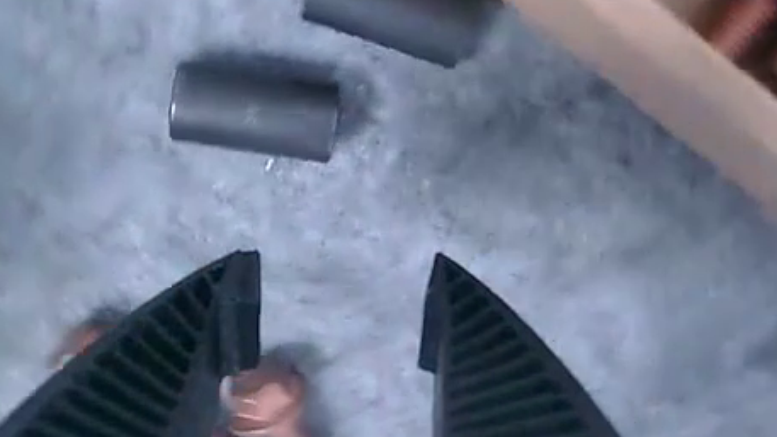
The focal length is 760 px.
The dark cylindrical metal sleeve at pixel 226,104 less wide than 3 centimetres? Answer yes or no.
yes

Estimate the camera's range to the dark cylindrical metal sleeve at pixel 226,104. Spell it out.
sixteen centimetres

